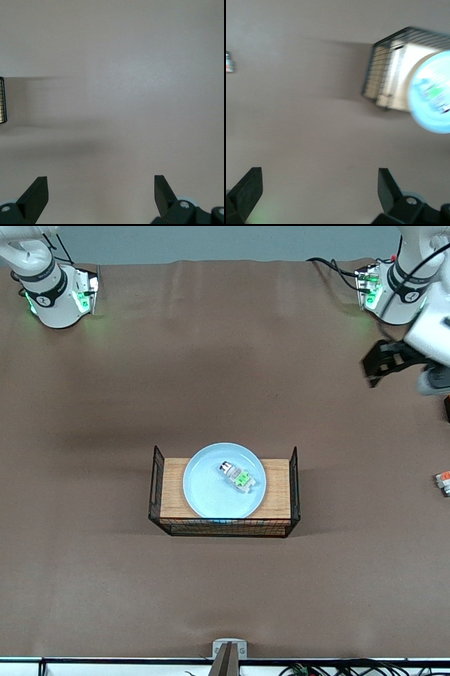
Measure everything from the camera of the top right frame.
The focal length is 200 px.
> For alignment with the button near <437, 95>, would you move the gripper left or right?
Right, I think.
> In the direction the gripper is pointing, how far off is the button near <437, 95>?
Looks like 11.1 inches.
